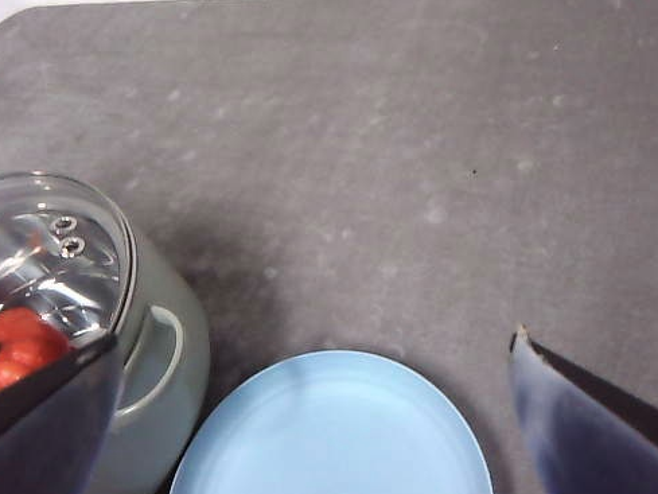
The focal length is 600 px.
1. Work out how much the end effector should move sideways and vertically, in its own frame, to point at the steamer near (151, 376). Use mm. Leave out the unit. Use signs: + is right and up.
(-94, -131)
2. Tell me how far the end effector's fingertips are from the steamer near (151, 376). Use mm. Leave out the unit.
241
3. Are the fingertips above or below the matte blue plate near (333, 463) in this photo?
above
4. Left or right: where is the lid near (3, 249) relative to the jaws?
left
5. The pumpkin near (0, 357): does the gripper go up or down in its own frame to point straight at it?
down
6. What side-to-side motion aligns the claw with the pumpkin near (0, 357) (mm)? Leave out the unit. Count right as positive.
-197
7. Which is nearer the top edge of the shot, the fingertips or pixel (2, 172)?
pixel (2, 172)
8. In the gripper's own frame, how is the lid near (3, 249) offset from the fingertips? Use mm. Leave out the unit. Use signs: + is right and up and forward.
(-230, -102, 300)
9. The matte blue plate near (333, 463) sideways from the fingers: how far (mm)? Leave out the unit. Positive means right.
11
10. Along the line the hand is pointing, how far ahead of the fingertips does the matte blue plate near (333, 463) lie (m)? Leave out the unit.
0.193
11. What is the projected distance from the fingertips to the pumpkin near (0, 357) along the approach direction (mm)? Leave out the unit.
212
